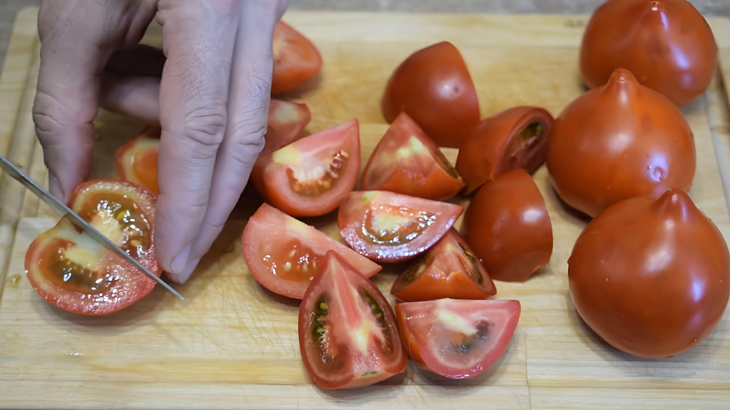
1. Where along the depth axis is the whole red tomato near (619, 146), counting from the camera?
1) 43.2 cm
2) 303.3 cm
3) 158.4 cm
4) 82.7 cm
1
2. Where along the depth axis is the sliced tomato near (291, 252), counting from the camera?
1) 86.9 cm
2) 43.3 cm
2
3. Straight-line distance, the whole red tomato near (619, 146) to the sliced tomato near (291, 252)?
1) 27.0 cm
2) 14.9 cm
2
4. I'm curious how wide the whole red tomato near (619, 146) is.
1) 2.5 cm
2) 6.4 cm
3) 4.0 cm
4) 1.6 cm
2
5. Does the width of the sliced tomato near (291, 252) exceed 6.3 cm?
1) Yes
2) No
2
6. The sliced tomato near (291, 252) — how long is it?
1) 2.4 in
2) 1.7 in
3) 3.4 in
1
